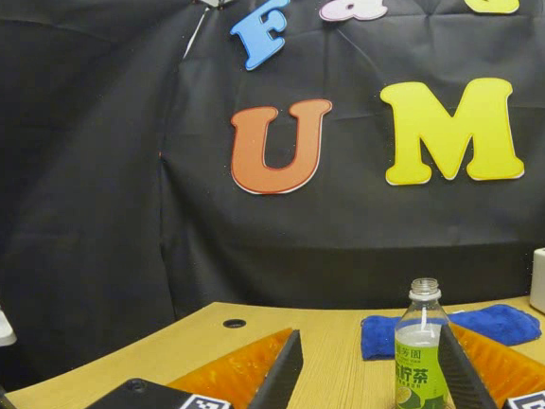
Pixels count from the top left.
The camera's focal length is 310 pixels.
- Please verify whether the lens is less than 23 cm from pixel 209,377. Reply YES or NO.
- YES.
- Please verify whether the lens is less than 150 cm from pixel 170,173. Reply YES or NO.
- YES.
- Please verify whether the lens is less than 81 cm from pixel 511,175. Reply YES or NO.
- YES.
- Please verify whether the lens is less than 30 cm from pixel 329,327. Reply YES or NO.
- NO.
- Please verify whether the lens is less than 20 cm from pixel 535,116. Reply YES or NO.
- NO.
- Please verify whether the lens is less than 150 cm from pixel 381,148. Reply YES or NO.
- YES.
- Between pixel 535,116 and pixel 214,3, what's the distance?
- approx 128.0 cm
